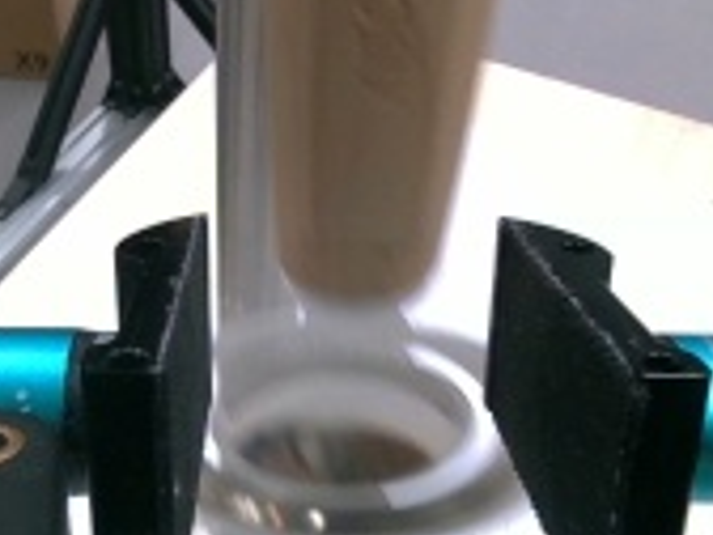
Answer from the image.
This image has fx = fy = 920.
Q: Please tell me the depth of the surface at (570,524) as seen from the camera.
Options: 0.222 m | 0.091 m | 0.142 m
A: 0.091 m
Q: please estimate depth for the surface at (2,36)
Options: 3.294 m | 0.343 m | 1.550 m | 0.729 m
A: 1.550 m
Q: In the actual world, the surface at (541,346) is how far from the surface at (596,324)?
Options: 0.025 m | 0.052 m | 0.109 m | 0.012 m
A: 0.012 m
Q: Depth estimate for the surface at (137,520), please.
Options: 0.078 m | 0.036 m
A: 0.078 m
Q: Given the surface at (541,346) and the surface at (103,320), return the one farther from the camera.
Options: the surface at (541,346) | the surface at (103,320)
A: the surface at (103,320)
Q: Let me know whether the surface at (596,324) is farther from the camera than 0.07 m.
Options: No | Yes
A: Yes
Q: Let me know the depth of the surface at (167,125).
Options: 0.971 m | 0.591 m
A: 0.591 m
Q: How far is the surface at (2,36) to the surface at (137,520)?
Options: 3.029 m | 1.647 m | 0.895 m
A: 1.647 m
